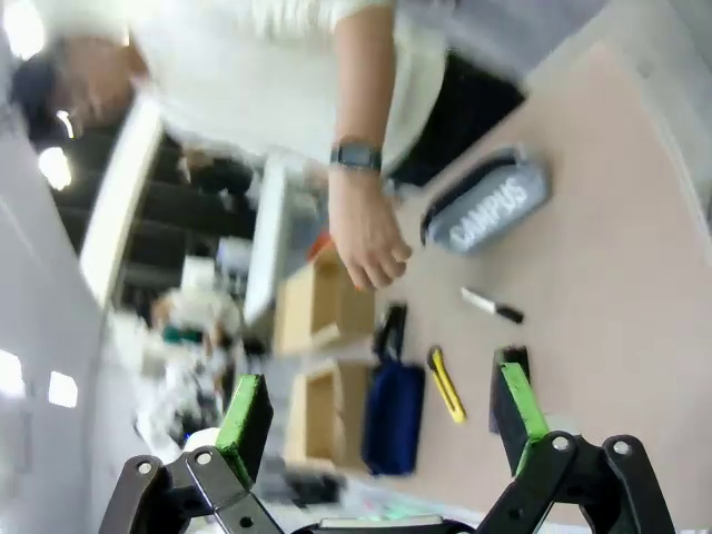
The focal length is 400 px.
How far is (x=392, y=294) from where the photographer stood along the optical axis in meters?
0.85

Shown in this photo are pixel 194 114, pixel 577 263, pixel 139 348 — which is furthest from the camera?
pixel 139 348

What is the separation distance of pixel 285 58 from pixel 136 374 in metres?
6.22

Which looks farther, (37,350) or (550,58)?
(37,350)

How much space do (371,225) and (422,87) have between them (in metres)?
0.38

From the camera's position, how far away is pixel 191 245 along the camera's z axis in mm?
6546

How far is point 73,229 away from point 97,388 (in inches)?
95.45

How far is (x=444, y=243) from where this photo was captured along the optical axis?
2.102 ft

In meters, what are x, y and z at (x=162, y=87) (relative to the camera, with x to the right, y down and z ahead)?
(-0.372, -0.361, 0.657)

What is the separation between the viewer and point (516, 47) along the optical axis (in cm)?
167.8

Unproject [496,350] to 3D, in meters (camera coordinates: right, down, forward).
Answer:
(0.198, 0.107, 0.543)

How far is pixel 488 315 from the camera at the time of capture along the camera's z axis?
576 millimetres

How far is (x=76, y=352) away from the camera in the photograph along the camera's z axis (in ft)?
13.60

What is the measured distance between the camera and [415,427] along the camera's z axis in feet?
2.19

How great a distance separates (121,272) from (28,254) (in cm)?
365.8

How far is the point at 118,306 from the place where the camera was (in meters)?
5.69

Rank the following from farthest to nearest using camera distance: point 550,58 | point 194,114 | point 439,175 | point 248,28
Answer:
1. point 550,58
2. point 439,175
3. point 194,114
4. point 248,28

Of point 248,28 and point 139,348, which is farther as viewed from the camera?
point 139,348

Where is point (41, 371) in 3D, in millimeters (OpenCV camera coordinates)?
(-2955, 899, 2896)

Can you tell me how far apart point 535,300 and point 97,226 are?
250.30 inches

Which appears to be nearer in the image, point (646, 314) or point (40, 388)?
point (646, 314)

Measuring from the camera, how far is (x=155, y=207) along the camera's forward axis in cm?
576.2

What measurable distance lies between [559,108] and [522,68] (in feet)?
4.82
